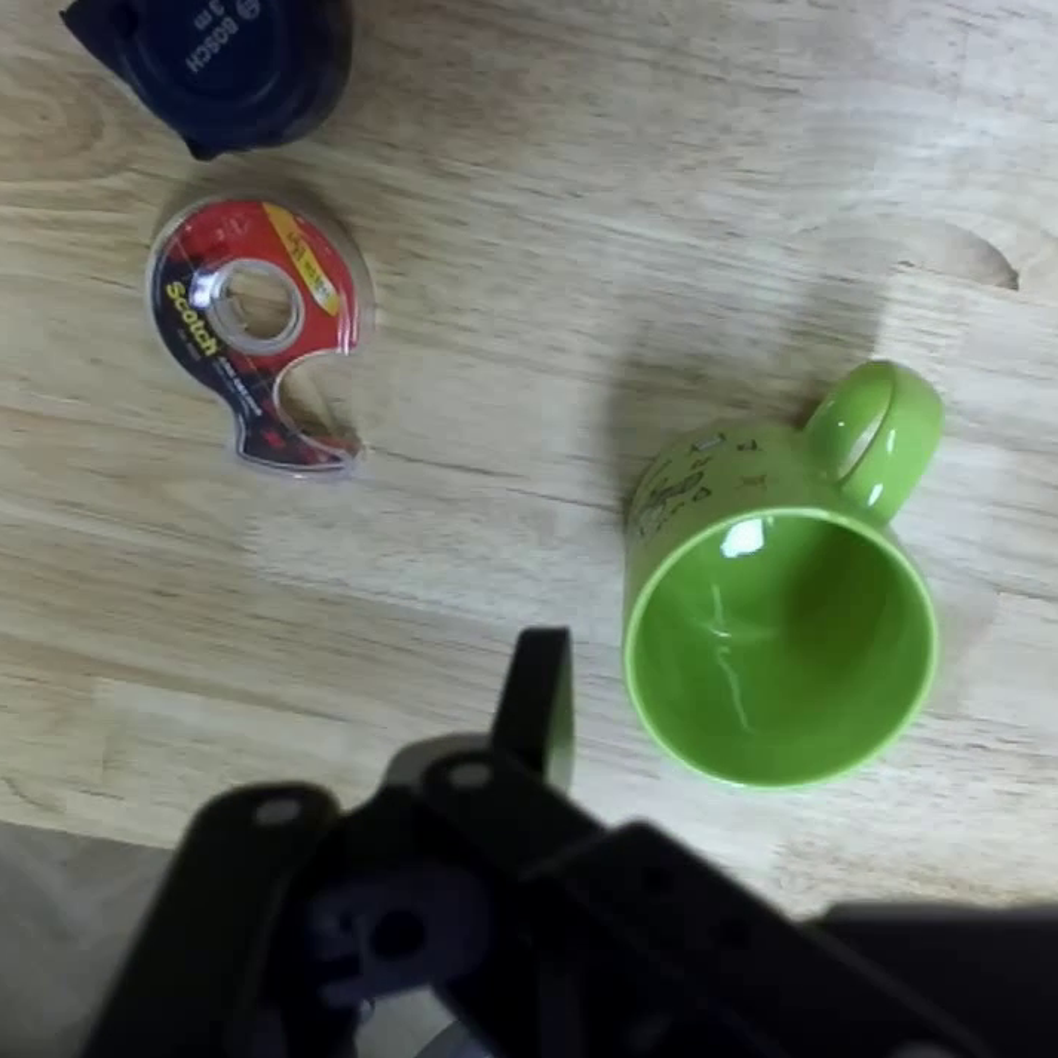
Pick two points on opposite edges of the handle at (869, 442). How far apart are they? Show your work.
True size ≈ 3.9 cm
Edge pixels: (839, 484), (917, 375)
Size in pixels = √((917 − 839)² + (484 − 375)²) = 134 px
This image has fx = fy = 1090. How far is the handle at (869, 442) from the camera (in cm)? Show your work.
Depth = focal length × true size / size in pixels = 1090 × 3.9 / 134 = 31.7 cm
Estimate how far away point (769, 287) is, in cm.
35.0
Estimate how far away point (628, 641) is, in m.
0.287
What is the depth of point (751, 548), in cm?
37.9
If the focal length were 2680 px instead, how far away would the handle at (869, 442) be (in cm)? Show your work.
Depth = focal length × true size / size in pixels = 2680 × 3.9 / 134 = 78.0 cm
